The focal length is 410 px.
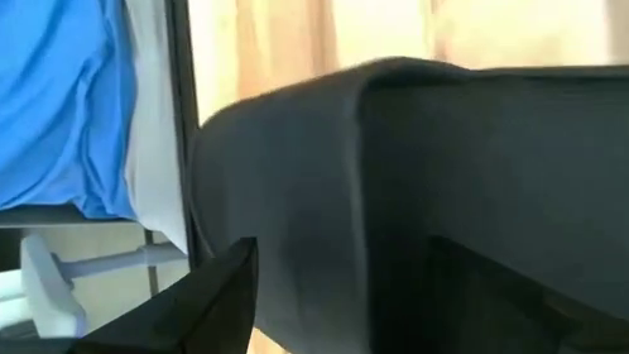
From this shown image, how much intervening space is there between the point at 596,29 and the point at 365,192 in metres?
0.08

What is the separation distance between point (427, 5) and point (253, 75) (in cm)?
8.8

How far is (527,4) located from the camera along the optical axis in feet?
0.41

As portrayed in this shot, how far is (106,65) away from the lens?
1.974ft

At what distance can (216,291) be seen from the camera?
0.238ft

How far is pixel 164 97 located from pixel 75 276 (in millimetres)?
317

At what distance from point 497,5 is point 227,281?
11.8cm

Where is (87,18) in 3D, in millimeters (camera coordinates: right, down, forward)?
(-335, -234, 598)

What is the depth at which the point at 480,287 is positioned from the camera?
0.08 m

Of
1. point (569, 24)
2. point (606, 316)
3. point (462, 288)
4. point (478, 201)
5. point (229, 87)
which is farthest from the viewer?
point (229, 87)

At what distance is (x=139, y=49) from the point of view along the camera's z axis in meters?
0.60

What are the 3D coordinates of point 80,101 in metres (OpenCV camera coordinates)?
(-0.343, -0.110, 0.592)

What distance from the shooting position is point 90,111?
2.008 feet

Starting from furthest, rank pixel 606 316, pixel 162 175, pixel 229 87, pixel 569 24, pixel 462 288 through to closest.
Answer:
1. pixel 162 175
2. pixel 229 87
3. pixel 569 24
4. pixel 462 288
5. pixel 606 316

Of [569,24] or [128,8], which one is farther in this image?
[128,8]

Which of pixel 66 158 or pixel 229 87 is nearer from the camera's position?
pixel 229 87

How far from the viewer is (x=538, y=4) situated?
12.4cm

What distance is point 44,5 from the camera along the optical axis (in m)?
0.58

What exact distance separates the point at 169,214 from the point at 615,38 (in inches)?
21.86

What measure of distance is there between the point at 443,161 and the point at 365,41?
0.06 m

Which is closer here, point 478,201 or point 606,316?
point 606,316

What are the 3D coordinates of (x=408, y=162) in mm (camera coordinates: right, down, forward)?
(32, -5, 140)

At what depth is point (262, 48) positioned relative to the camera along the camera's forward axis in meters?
0.19
